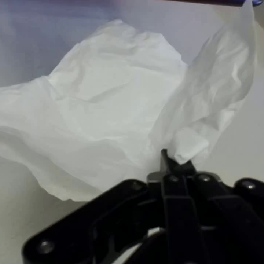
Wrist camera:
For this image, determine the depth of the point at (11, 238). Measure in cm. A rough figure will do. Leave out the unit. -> 38
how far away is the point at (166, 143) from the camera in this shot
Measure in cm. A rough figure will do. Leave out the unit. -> 18
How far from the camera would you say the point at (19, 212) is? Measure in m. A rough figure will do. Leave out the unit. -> 0.40
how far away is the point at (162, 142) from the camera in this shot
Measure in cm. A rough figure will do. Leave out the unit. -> 19
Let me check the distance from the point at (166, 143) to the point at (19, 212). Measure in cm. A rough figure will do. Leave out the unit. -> 31
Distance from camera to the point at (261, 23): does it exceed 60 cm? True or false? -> true
